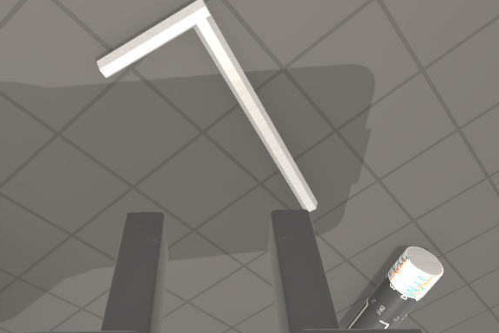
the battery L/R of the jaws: right
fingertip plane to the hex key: 24 millimetres
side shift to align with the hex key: right by 3 millimetres
